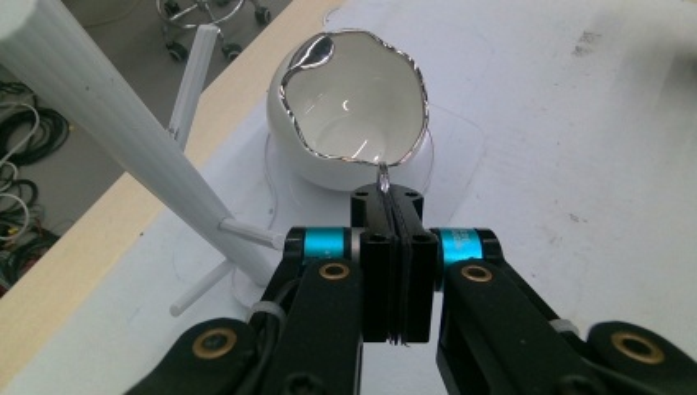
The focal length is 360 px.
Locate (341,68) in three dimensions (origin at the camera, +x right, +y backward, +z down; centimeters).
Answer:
(-0.7, -31.5, -11.4)

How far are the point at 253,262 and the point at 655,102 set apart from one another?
17.97 inches

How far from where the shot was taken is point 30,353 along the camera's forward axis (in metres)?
0.299

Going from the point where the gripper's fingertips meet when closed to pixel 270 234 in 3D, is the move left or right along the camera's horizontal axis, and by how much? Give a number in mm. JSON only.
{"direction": "left", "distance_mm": 44}

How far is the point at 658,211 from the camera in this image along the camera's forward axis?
336 mm

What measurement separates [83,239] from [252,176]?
0.180 meters

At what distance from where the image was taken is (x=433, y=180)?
1.152 feet

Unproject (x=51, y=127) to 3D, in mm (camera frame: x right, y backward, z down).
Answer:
(-992, -1182, -234)

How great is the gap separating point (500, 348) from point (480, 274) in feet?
0.072

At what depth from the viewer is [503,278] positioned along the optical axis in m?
0.071

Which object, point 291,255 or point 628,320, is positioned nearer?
point 291,255

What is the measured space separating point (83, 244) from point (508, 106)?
0.463 metres

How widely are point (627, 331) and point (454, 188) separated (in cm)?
29.7

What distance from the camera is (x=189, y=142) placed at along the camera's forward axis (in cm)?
38.8

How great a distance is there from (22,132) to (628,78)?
159.9 centimetres

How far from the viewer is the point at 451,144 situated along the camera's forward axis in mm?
370

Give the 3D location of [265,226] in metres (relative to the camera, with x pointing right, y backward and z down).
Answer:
(-0.074, -0.319, 0.026)

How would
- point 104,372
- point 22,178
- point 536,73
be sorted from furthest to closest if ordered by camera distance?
point 22,178 → point 536,73 → point 104,372

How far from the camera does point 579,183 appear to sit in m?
0.349

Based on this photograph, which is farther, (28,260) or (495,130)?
(28,260)

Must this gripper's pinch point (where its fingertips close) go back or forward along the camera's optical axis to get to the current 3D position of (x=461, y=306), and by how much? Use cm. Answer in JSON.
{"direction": "back", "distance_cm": 4.7}

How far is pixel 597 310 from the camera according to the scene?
297 millimetres

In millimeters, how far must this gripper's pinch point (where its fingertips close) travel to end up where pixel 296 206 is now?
219

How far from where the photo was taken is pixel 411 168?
34.2 centimetres

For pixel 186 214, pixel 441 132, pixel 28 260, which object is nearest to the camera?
pixel 186 214

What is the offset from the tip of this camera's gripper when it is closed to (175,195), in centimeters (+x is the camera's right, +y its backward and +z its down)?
(-8.1, -3.3, -0.8)
